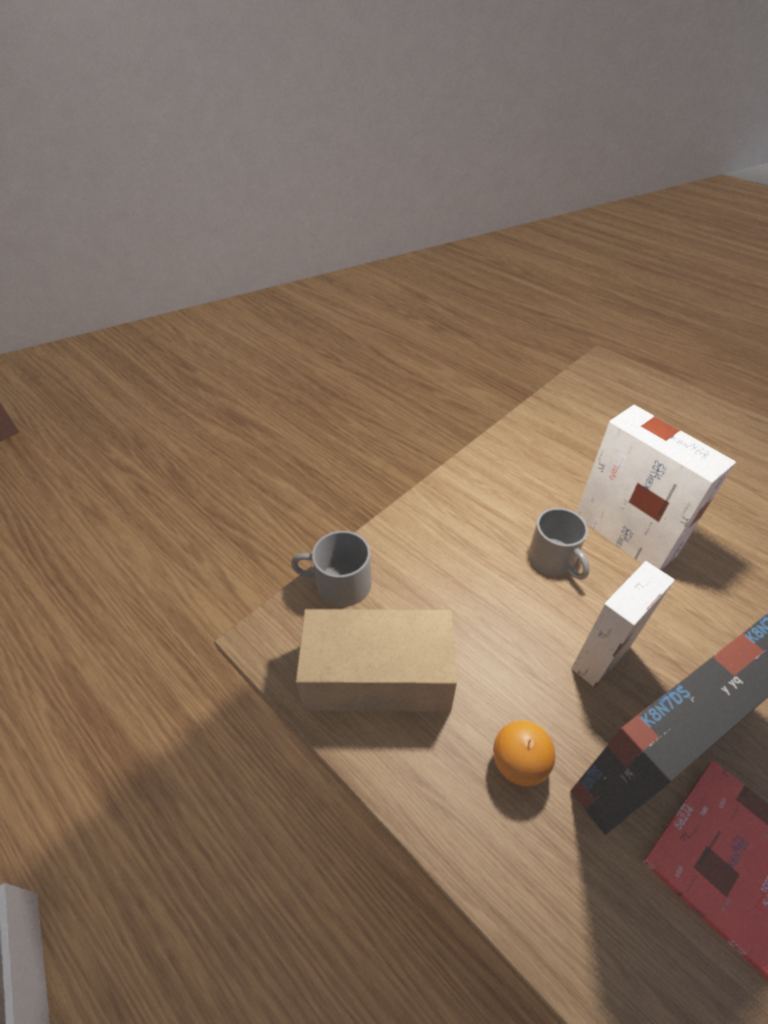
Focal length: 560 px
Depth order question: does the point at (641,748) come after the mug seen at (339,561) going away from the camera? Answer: no
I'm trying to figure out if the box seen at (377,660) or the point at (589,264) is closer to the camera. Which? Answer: the box seen at (377,660)
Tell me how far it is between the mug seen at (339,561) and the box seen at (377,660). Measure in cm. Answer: 23.7 cm
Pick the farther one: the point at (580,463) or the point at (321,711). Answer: the point at (580,463)
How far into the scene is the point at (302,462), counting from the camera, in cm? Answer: 207.7 cm
